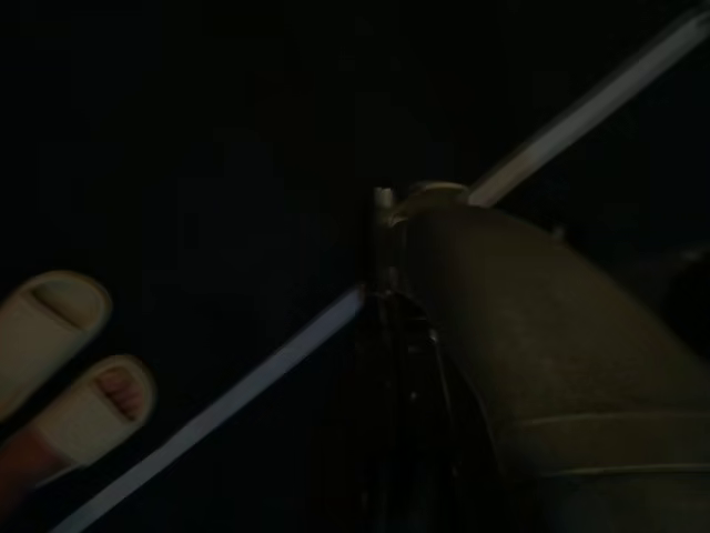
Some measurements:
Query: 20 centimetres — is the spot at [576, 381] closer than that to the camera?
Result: yes
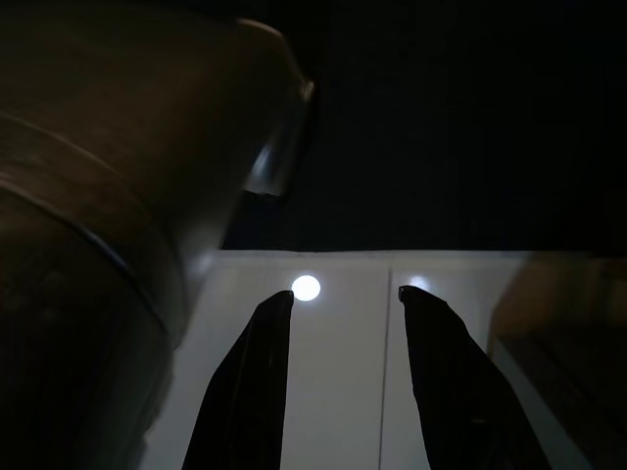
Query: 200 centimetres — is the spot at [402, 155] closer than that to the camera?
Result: yes
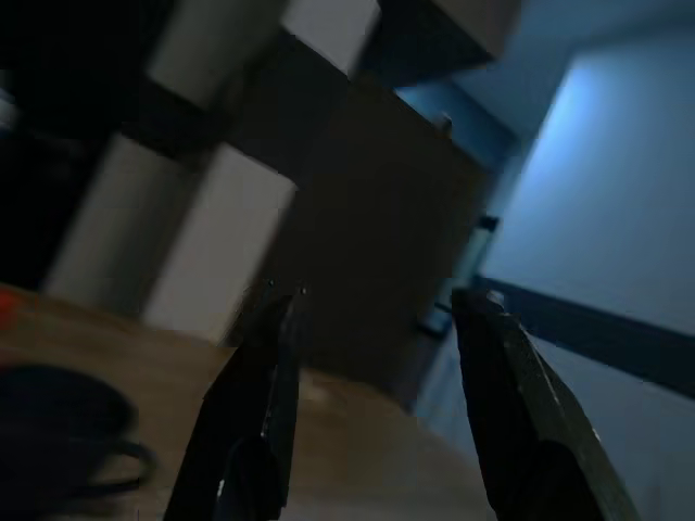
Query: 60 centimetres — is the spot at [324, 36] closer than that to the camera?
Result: no
